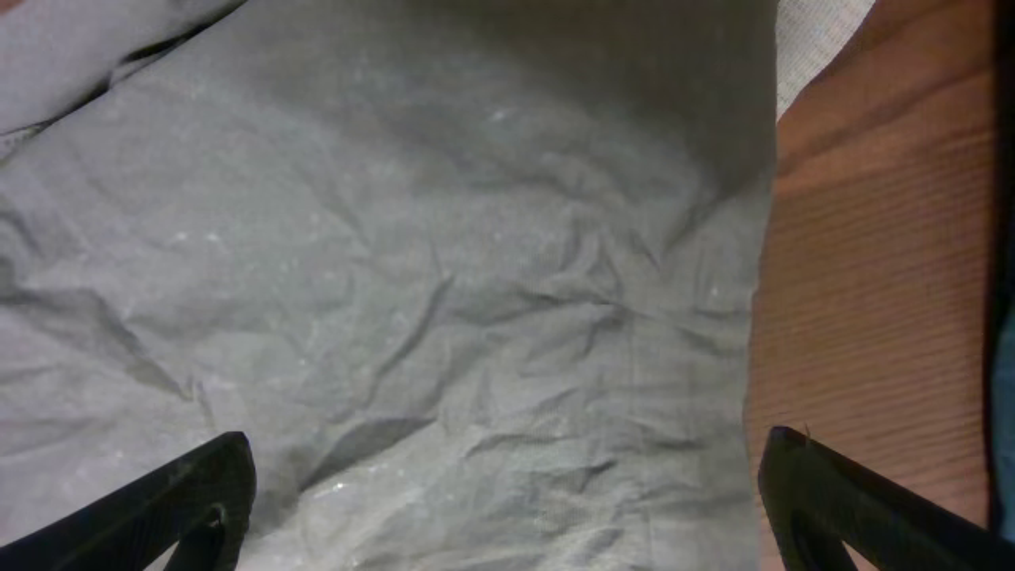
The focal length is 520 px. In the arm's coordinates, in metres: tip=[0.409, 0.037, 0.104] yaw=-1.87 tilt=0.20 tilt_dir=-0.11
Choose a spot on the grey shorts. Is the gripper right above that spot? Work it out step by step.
Grey shorts: pixel (444, 286)
Where the gripper would land: (515, 302)
Gap right in the image ~ -0.028 m
Gap up in the image ~ 0.007 m
Image right, in the arm's axes = (cos(yaw), sin(yaw)) = (cos(-1.87), sin(-1.87)) = (-0.295, -0.956)
Image up, in the arm's axes = (-sin(yaw), cos(yaw)) = (0.956, -0.295)
Move = gap right * image right + gap up * image up = -0.028 * (-0.295, -0.956) + 0.007 * (0.956, -0.295) = (0.015, 0.025) m
Goal = tip + move = (0.409, 0.037) + (0.015, 0.025) = (0.424, 0.062) m
Length of the move = sqrt(0.015**2 + 0.025**2) = 0.029 m
Lined up (within 0.02 m)? 0.029 >= 0.02, so no
